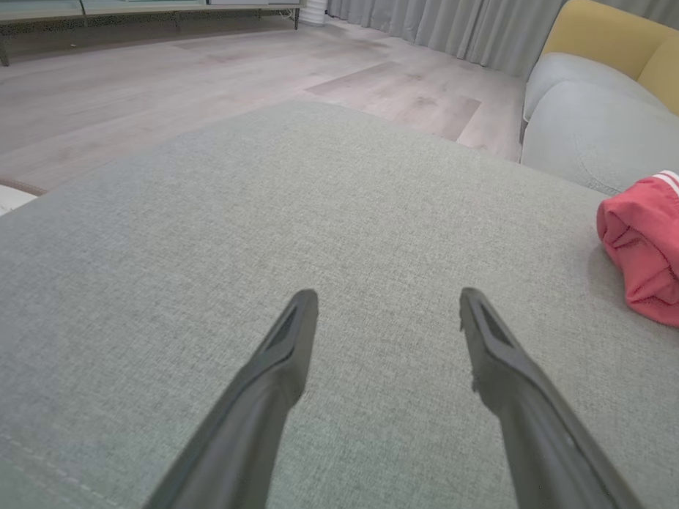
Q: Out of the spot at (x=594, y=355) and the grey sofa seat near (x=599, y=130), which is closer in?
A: The spot at (x=594, y=355).
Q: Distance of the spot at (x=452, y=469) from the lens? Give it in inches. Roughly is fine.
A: 6in.
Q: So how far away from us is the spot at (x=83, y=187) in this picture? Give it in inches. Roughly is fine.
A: 11in.
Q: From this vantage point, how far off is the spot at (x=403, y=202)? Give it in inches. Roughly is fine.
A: 11in.
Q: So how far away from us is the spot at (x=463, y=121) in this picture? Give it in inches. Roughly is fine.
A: 69in.
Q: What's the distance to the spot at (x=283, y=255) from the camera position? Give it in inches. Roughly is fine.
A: 9in.
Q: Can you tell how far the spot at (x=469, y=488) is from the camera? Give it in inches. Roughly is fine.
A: 5in.
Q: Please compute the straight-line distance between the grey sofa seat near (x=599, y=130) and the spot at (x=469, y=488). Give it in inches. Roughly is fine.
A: 33in.
